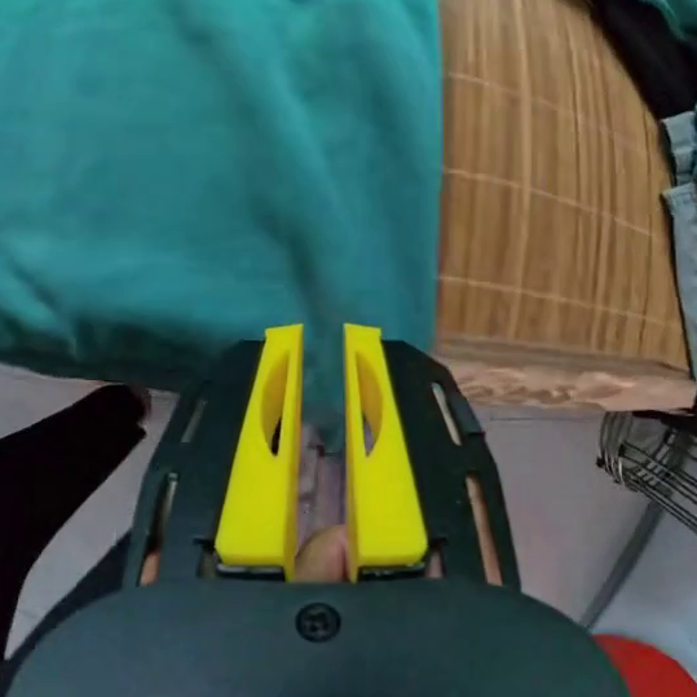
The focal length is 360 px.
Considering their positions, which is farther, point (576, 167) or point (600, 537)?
point (600, 537)

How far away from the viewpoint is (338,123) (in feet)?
0.573

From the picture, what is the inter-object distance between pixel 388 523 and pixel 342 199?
16.3cm

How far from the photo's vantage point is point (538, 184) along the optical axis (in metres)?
0.203

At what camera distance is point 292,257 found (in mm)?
187

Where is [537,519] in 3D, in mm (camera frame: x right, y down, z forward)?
(599, 531, 974)

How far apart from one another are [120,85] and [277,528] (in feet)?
0.813

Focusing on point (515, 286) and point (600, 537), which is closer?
point (515, 286)

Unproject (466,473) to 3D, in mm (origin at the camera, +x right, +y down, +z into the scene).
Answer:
(26, 27, 74)

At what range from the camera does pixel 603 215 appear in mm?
212

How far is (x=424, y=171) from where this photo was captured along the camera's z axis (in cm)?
18.3

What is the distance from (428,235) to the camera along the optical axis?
19.0 centimetres

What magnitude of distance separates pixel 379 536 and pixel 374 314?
144mm

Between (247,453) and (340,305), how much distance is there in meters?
0.128

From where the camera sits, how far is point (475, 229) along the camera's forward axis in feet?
0.669

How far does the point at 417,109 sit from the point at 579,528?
4.491ft

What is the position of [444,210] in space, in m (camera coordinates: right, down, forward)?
(0.057, -0.081, 0.200)

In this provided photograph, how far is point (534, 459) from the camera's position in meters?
0.928

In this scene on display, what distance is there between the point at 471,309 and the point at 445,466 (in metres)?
0.155

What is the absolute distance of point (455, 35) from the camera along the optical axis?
18.0cm

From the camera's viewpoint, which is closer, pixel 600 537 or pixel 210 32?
pixel 210 32
